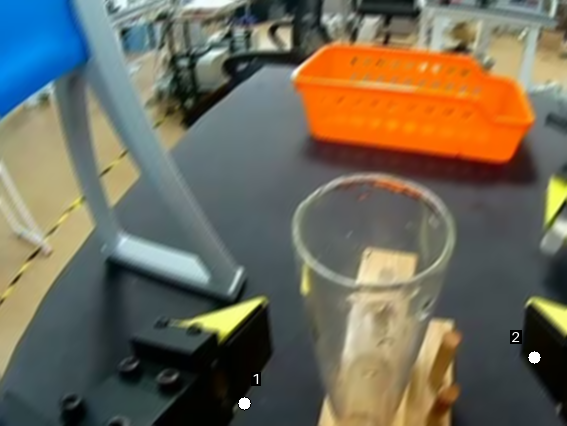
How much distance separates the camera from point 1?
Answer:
It's about 22.1cm away.
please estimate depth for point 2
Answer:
That's 7.8cm.
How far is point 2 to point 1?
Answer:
Around 19.7cm.
